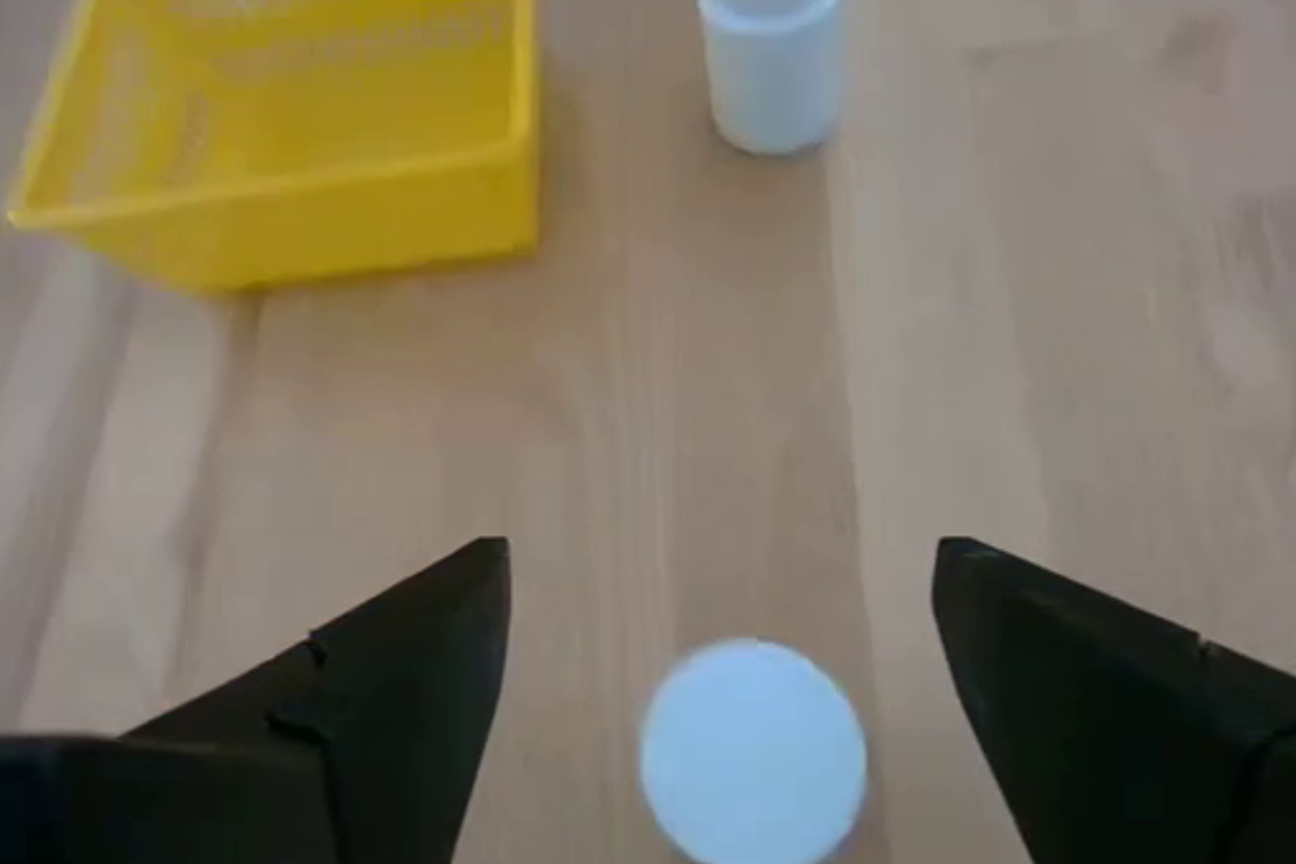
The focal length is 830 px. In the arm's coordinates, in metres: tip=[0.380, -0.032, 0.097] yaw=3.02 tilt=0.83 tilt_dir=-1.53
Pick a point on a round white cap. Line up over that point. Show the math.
Round white cap: pixel (750, 733)
Going straight down, the gripper lands at: (736, 625)
Gap right in the image: about 0.002 m
Gap up in the image: about -0.017 m
Image right, in the arm's axes = (cos(yaw), sin(yaw)) = (cos(3.02), sin(3.02)) = (-0.993, 0.121)
Image up, in the arm's axes = (-sin(yaw), cos(yaw)) = (-0.121, -0.993)
Move = gap right * image right + gap up * image up = 0.002 * (-0.993, 0.121) + (-0.017) * (-0.121, -0.993) = (0.000, 0.017) m
Target = tip + move = (0.380, -0.032) + (0.000, 0.017) = (0.380, -0.015) m
Distance to move = sqrt(0.000^2 + 0.017^2) = 0.017 m
Lined up already (within 0.02 m)? 0.017 < 0.02, so yes
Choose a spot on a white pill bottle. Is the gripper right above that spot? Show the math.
White pill bottle: pixel (773, 6)
Going straight down, the gripper lands at: (736, 625)
Gap right in the image: about 0.016 m
Gap up in the image: about 0.162 m
Image right, in the arm's axes = (cos(yaw), sin(yaw)) = (cos(3.02), sin(3.02)) = (-0.993, 0.121)
Image up, in the arm's axes = (-sin(yaw), cos(yaw)) = (-0.121, -0.993)
Move = gap right * image right + gap up * image up = 0.016 * (-0.993, 0.121) + 0.162 * (-0.121, -0.993) = (-0.035, -0.159) m
Target = tip + move = (0.380, -0.032) + (-0.035, -0.159) = (0.345, -0.191) m
Distance to move = sqrt((-0.035)^2 + (-0.159)^2) = 0.163 m
Lined up (within 0.02 m)? 0.163 >= 0.02, so no
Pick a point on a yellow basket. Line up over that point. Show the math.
Yellow basket: pixel (288, 133)
Going straight down, the gripper lands at: (736, 625)
Gap right in the image: about -0.159 m
Gap up in the image: about 0.200 m
Image right, in the arm's axes = (cos(yaw), sin(yaw)) = (cos(3.02), sin(3.02)) = (-0.993, 0.121)
Image up, in the arm's axes = (-sin(yaw), cos(yaw)) = (-0.121, -0.993)
Move = gap right * image right + gap up * image up = -0.159 * (-0.993, 0.121) + 0.200 * (-0.121, -0.993) = (0.134, -0.218) m
Target = tip + move = (0.380, -0.032) + (0.134, -0.218) = (0.514, -0.250) m
Distance to move = sqrt(0.134^2 + (-0.218)^2) = 0.256 m
Lined up already (within 0.02 m)? 0.256 >= 0.02, so no
